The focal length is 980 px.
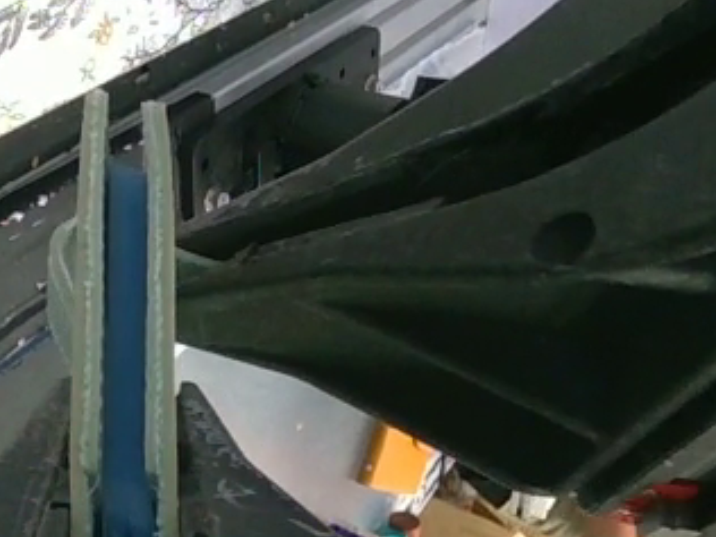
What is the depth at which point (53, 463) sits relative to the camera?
100mm

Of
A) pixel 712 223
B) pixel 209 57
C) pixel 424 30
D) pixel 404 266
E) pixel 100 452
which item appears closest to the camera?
pixel 100 452

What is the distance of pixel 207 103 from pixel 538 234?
13.97 inches

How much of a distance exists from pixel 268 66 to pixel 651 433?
1.270 ft

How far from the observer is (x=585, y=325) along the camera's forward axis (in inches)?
6.25

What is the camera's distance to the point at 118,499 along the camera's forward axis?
0.093 meters

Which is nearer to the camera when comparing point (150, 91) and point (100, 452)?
point (100, 452)

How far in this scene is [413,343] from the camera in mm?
162

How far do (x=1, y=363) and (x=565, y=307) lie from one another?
285 millimetres

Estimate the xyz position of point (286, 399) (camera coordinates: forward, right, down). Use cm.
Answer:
(65.6, -5.0, 8.8)

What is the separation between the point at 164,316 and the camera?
108 mm

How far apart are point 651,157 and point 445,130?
0.113 ft

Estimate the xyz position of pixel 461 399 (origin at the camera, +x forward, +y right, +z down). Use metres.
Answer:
(0.175, 0.017, 0.023)

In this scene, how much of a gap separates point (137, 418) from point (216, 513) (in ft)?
0.052

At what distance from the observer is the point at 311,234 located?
0.162 metres

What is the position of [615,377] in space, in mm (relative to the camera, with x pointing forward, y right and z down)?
(159, 37, 16)

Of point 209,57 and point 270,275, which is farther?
point 209,57

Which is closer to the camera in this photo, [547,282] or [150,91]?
[547,282]

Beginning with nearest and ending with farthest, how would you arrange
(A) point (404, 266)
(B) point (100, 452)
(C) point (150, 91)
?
(B) point (100, 452)
(A) point (404, 266)
(C) point (150, 91)

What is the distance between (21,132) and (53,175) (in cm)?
2.6

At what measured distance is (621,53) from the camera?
0.137m

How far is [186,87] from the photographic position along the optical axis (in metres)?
0.458

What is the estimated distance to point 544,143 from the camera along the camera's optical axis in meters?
0.148
